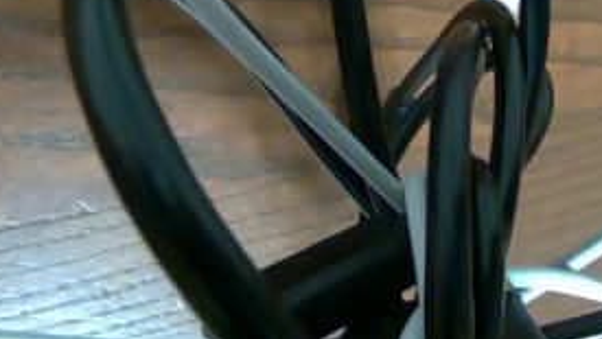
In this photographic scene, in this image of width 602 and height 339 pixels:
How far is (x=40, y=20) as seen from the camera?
0.565 feet

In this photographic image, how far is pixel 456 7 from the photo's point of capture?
20.8 centimetres

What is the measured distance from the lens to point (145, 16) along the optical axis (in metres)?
0.18

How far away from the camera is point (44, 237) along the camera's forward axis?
0.597 feet

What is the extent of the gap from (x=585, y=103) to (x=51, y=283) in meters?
0.17

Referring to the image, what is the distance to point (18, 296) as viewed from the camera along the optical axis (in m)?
0.18

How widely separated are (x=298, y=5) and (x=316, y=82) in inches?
0.84

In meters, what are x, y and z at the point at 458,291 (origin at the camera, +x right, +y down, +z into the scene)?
(0.018, 0.014, 0.083)

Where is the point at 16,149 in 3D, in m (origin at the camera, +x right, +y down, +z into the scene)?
(-0.062, -0.005, 0.176)

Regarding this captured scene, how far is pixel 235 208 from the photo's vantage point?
19.7 cm

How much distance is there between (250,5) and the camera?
18.7cm

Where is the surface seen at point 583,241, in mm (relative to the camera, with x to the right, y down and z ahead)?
(99, 26, 242)

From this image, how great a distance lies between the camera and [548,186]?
232mm

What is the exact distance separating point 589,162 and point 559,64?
0.04 m

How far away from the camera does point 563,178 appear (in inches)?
9.21
